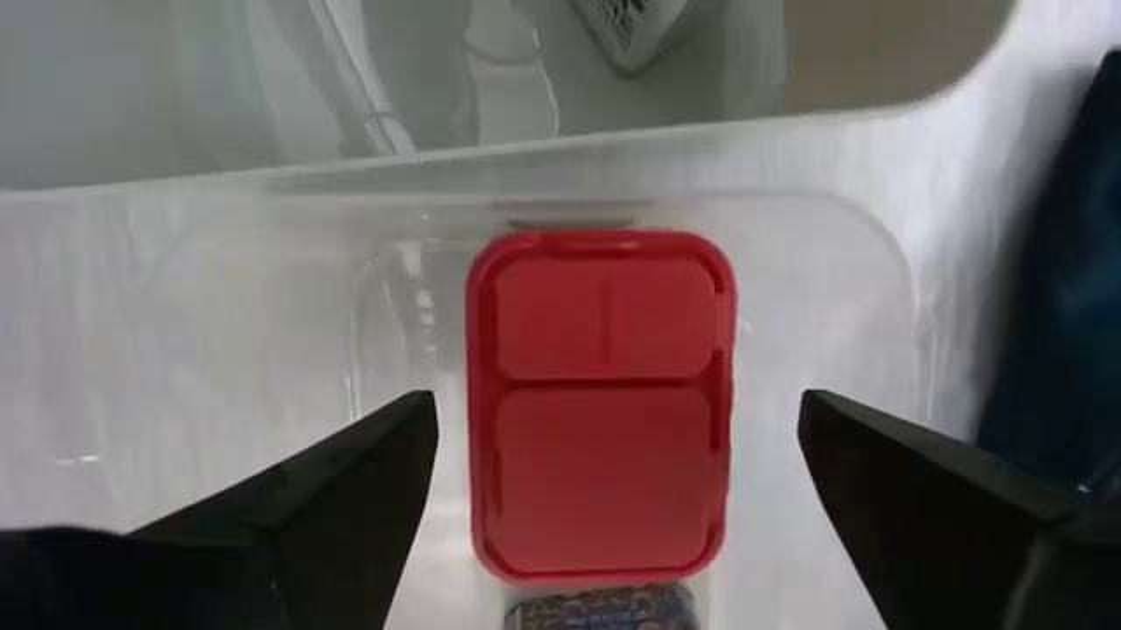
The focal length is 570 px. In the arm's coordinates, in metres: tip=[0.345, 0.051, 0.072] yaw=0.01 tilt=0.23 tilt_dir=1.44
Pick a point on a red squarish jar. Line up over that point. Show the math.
Red squarish jar: at (601, 403)
Spot straight below the gripper: (625, 413)
Gap right in the image ~ -0.005 m
Gap up in the image ~ 0.005 m
Image right, in the arm's axes = (cos(yaw), sin(yaw)) = (cos(0.01), sin(0.01)) = (1.000, 0.010)
Image up, in the arm's axes = (-sin(yaw), cos(yaw)) = (-0.010, 1.000)
Move = gap right * image right + gap up * image up = -0.005 * (1.000, 0.010) + 0.005 * (-0.010, 1.000) = (-0.005, 0.005) m
Goal = tip + move = (0.345, 0.051) + (-0.005, 0.005) = (0.340, 0.056) m
Distance to move = sqrt((-0.005)**2 + 0.005**2) = 0.007 m
Lined up to begin with (within 0.02 m)? 0.007 < 0.02, so yes
